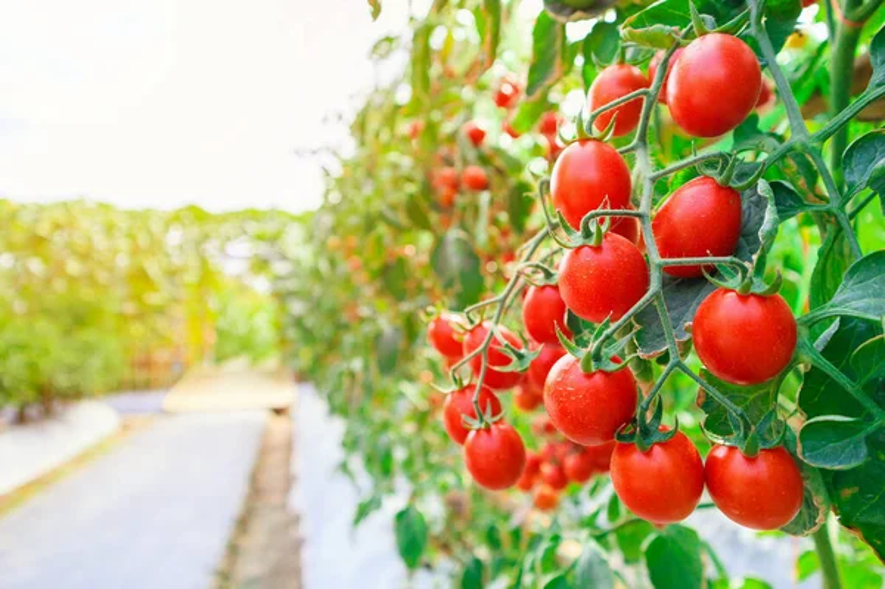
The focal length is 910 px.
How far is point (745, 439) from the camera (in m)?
0.289
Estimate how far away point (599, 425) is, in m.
0.293
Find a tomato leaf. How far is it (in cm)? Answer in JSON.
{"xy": [834, 442], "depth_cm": 28.0}
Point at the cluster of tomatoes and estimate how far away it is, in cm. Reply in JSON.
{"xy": [611, 294], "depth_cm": 28.2}
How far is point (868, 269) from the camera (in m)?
0.277
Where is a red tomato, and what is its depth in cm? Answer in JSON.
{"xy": [714, 84], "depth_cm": 28.6}
